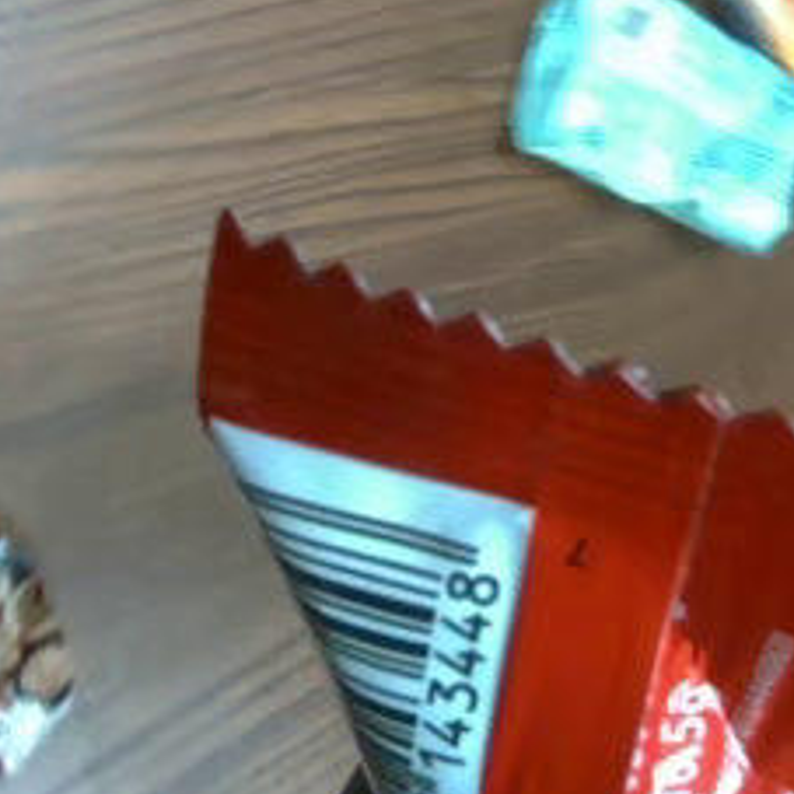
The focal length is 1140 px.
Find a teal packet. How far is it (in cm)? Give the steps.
Pixel: (659, 110)
Endpoints: (623, 197), (705, 23)
Apparent span = √((705 − 623)² + (197 − 23)²) = 192 px
Real span ≈ 7.2 cm
Distance from the camera = focal length × real span ÷ apparent span = 1140 × 7.2 ÷ 192 = 42.8 cm
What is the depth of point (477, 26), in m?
0.39
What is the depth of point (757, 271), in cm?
48.3
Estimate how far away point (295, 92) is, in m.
0.36
